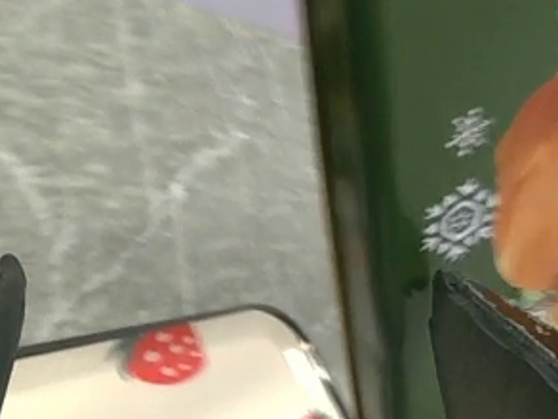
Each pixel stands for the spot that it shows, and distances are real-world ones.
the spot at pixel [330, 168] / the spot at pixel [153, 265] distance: 42.9 cm.
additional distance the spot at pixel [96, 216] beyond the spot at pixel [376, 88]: 41.9 cm.
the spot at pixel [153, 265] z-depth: 55.4 cm.
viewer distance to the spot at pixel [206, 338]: 53.6 cm.
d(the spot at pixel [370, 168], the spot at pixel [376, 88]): 1.5 cm.
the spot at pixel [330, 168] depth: 14.1 cm.
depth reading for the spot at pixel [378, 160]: 13.3 cm.
